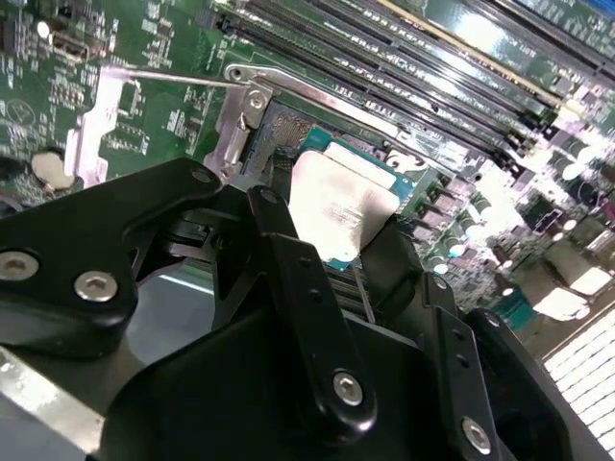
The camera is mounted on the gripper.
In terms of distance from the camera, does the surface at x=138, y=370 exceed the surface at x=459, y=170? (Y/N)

N.

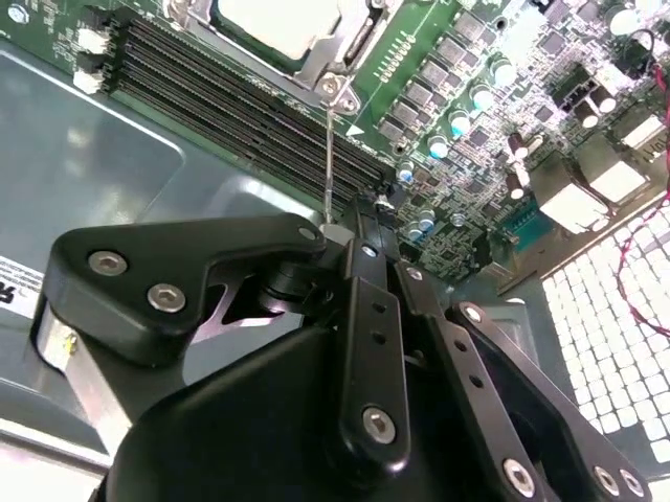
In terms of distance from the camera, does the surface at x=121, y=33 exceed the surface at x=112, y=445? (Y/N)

Y.

